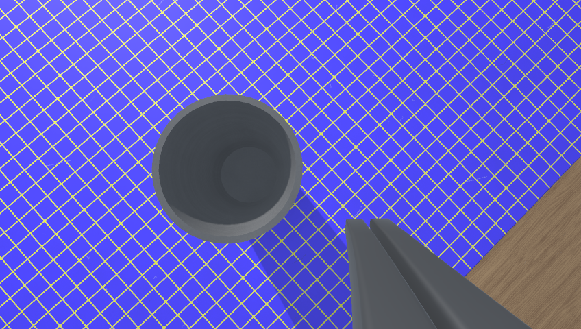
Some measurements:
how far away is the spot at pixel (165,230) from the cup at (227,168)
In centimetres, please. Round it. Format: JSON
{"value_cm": 6}
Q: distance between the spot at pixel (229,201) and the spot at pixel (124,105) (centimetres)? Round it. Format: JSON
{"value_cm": 11}
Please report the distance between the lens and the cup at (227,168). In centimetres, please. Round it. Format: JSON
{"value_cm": 20}
